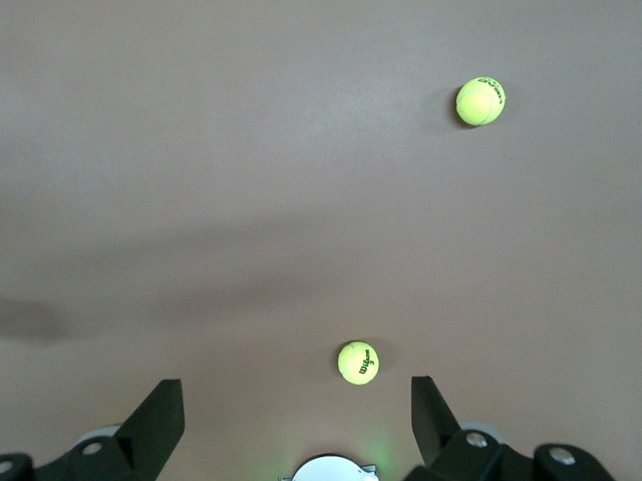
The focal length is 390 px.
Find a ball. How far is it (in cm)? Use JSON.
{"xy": [479, 97], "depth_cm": 55.3}
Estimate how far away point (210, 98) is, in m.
0.58
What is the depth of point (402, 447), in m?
0.73
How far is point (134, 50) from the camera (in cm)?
56.6
